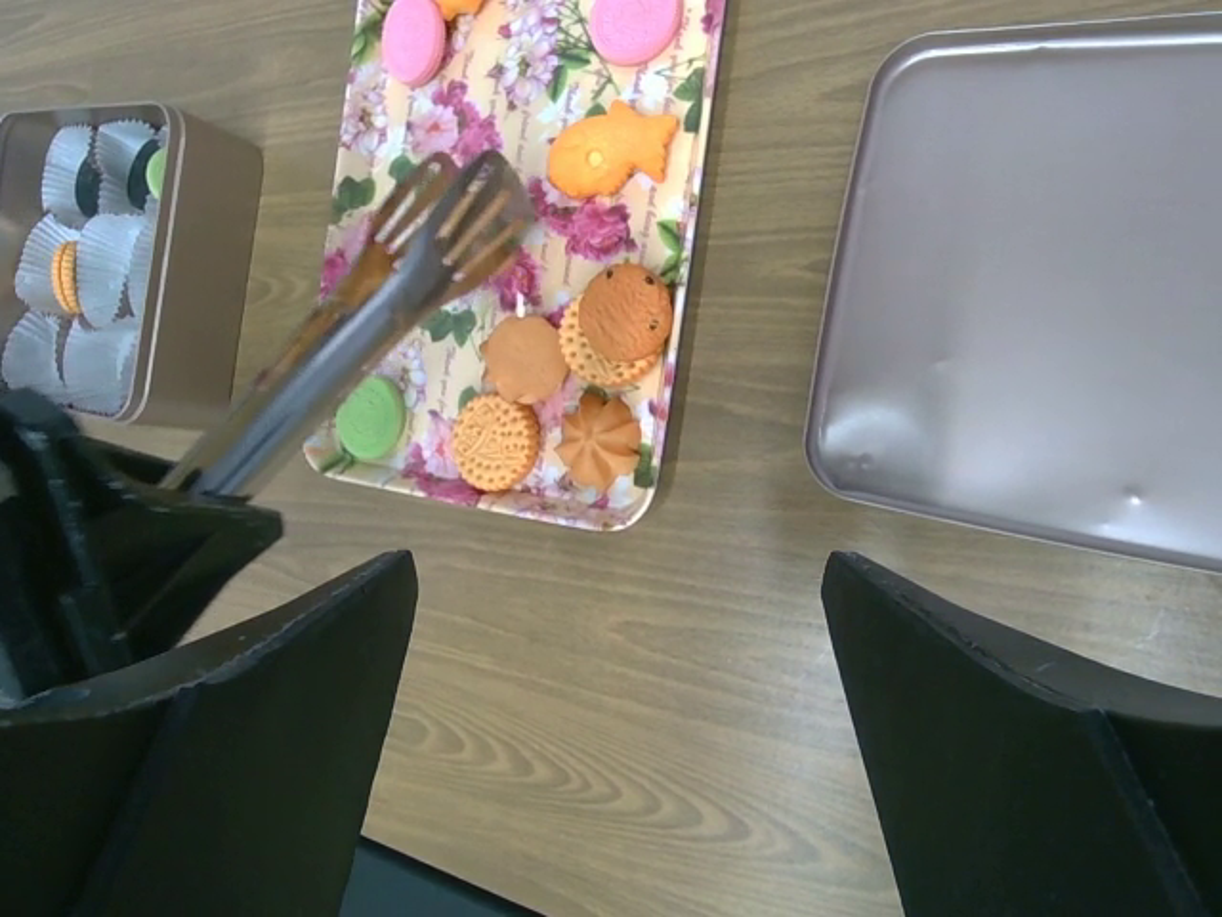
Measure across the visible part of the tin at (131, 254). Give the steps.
Physical size ≈ 18.9 cm
Endpoints: (131, 104), (131, 421)
Size in pixels = 421 − 104 = 317 px
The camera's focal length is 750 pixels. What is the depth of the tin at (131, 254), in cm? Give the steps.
Depth = focal length × physical size / size in pixels = 750 × 18.9 / 317 = 44.7 cm
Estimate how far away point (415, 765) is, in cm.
39.8
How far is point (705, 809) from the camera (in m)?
0.329
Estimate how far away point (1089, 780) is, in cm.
6.7
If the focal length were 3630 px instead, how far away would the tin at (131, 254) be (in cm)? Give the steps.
Depth = focal length × physical size / size in pixels = 3630 × 18.9 / 317 = 216.4 cm
